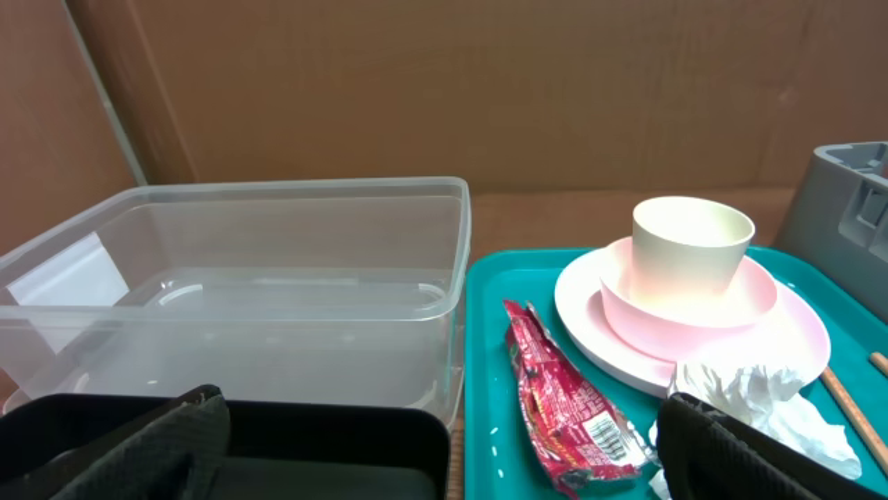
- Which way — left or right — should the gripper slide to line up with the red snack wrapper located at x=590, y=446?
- Right
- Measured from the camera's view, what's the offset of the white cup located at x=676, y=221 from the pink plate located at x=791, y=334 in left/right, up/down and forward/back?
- Left by 3.1 inches / up by 3.1 inches / forward by 0.2 inches
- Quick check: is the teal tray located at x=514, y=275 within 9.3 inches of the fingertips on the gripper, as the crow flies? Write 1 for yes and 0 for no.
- 0
